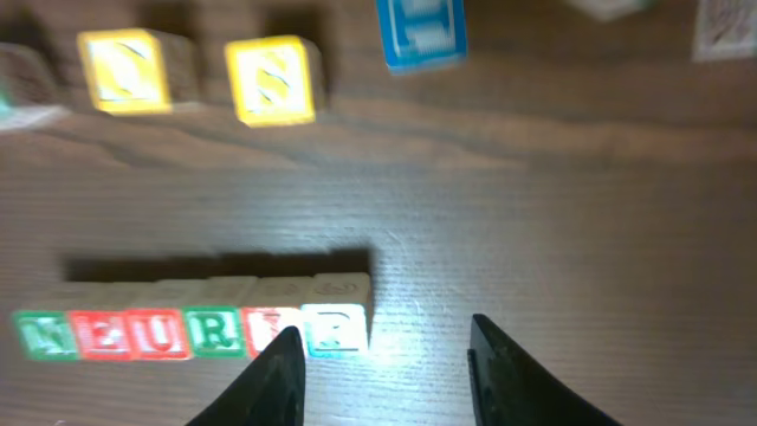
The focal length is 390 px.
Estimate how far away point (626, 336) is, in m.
0.204
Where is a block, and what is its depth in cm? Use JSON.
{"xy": [275, 63], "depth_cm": 14.6}
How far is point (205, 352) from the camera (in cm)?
19.2
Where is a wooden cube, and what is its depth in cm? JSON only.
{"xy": [337, 308], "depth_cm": 17.8}
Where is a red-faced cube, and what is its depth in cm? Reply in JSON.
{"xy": [275, 299], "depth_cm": 18.7}
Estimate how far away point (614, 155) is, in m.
0.176
